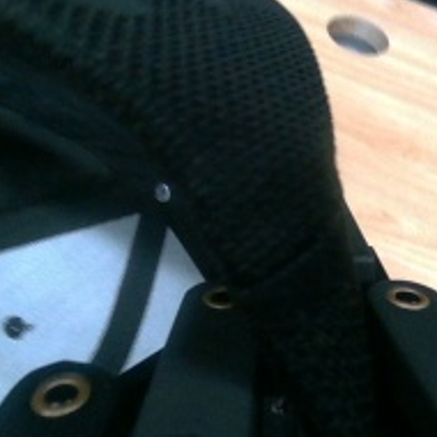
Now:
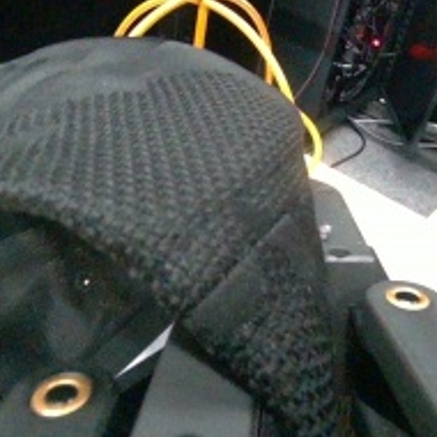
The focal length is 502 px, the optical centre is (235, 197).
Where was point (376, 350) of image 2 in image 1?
on the gripper
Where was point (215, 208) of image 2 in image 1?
moved
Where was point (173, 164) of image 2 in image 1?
moved
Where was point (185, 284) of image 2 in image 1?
moved
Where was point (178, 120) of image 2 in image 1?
moved
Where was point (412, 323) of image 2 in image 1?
on the gripper
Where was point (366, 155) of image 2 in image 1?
out of view
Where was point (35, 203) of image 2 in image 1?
moved
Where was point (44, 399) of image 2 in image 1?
on the gripper
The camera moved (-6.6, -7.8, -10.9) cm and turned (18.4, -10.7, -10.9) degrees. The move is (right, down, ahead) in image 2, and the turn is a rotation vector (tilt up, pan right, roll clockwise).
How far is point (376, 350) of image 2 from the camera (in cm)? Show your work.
In image 1: it moves with the camera, so can't triangulate
Depth by eye: about 6.9 cm
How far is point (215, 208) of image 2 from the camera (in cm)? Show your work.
In image 1: it moved, so can't triangulate
Depth by eye: about 6.6 cm
